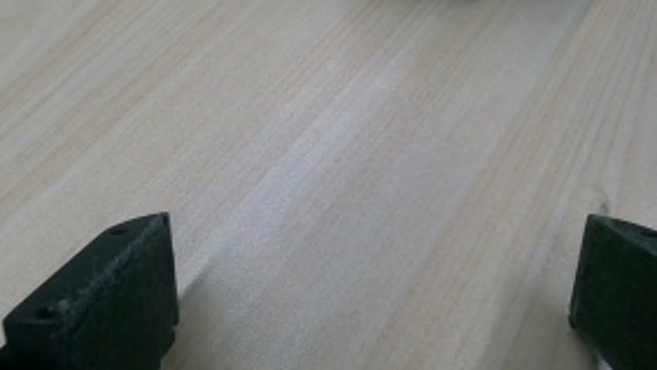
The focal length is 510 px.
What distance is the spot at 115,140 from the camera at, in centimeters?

12.4 cm

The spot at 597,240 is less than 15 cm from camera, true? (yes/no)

Yes

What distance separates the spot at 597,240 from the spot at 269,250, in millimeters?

63 mm

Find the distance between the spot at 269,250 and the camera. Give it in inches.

4.3 in

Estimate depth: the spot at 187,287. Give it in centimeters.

10.4 cm

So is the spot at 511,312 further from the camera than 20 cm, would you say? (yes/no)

No

